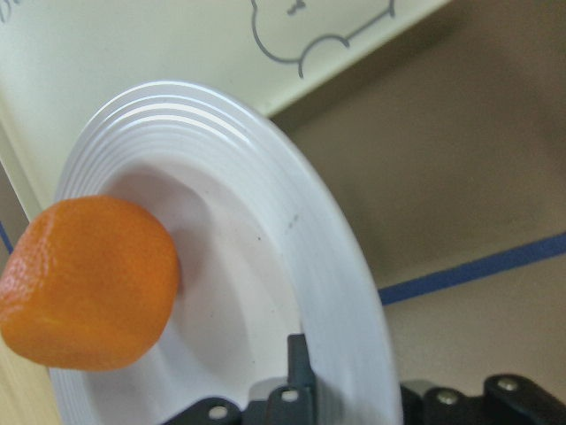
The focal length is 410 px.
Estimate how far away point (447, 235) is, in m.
0.216
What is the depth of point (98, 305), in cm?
17.9
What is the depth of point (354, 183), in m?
0.232
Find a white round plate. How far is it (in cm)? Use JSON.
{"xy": [239, 227], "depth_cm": 18.2}
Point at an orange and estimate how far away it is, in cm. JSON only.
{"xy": [89, 281], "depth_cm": 17.8}
